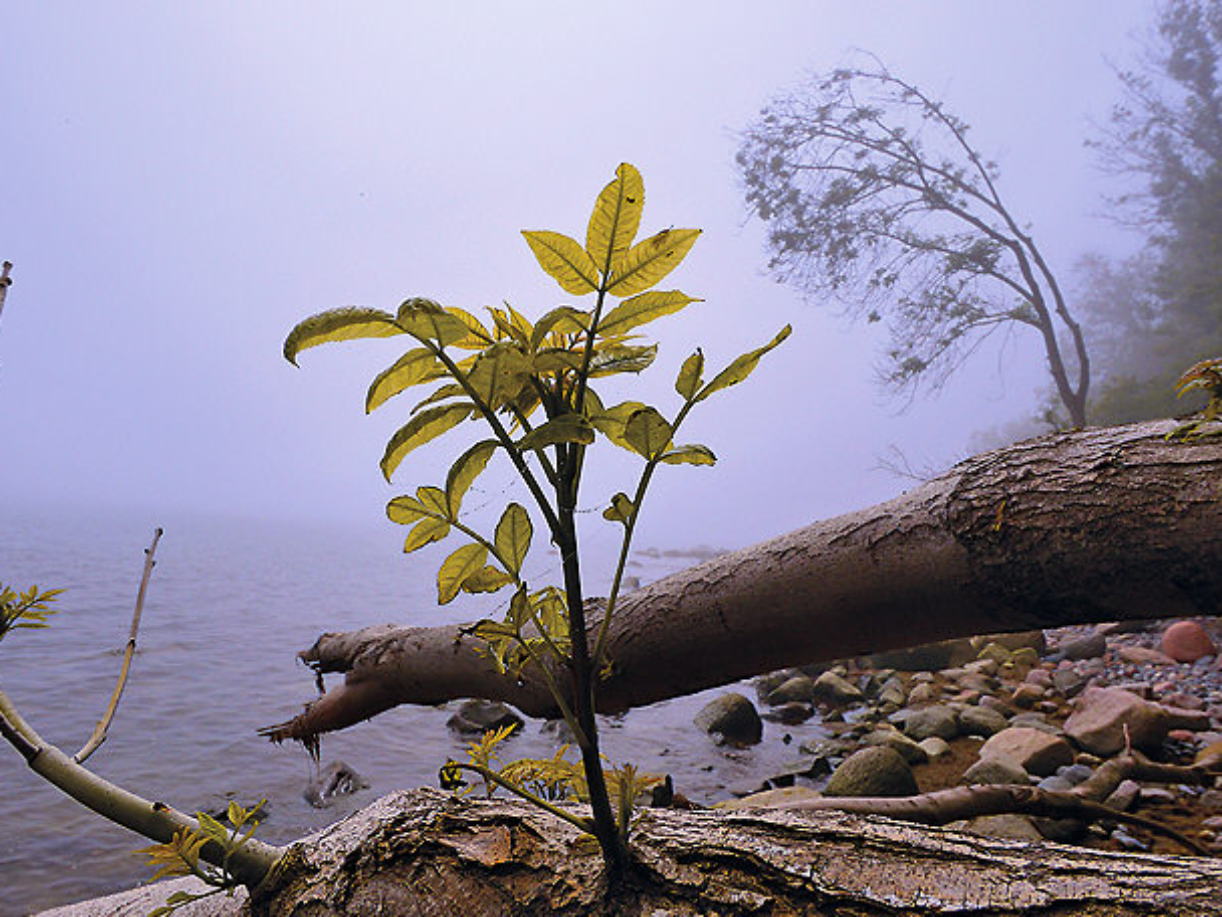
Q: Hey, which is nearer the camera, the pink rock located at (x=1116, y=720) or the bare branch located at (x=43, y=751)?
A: the bare branch
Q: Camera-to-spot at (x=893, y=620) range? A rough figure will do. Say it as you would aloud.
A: forty inches
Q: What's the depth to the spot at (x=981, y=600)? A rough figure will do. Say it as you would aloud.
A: thirty-seven inches
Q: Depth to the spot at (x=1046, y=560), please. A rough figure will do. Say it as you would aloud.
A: thirty-five inches
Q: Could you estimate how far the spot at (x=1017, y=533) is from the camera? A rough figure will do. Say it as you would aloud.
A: thirty-five inches
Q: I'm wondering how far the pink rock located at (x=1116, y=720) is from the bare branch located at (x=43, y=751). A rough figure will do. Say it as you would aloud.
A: ninety inches
